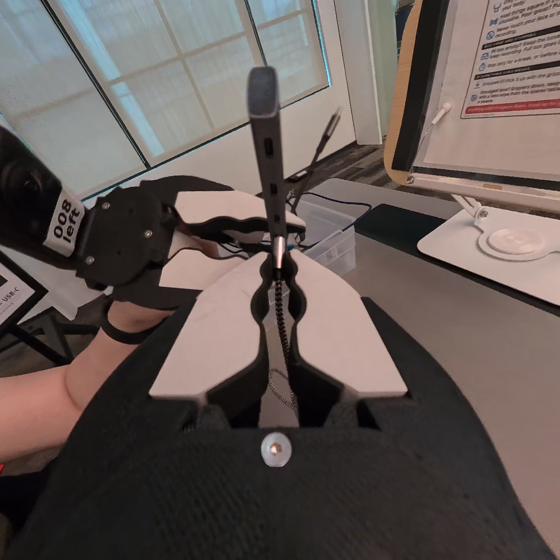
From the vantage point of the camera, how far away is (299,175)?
3028 mm

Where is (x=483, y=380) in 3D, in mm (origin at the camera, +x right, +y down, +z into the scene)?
(217, 106, 280)

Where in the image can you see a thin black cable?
[325,140]

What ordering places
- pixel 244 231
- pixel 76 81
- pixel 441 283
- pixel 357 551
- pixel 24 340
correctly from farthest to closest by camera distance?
pixel 76 81 → pixel 24 340 → pixel 441 283 → pixel 244 231 → pixel 357 551

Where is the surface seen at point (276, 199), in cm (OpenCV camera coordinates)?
(-0.1, -3.5, 11.1)

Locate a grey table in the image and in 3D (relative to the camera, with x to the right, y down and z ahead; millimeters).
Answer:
[456, 344], at (215, 77, 316)

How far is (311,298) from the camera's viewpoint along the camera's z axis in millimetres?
95

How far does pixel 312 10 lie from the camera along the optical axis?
8.437 feet

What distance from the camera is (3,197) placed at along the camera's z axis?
112mm

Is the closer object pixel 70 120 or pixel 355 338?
pixel 355 338

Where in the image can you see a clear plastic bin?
(329, 237)

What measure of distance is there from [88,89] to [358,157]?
2688 millimetres

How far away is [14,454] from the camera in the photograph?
1.091 ft

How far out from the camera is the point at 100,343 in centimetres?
32.1

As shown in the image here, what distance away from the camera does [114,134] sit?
227.6cm

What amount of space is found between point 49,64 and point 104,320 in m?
2.855

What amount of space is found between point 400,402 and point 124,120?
3002mm

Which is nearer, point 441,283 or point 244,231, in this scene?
point 244,231

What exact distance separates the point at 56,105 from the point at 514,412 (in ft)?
10.171

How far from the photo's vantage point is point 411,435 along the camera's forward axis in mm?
57

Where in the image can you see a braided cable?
(280,315)

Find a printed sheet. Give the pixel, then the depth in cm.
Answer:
[523,60], 24.3 cm

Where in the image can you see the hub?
[266, 133]
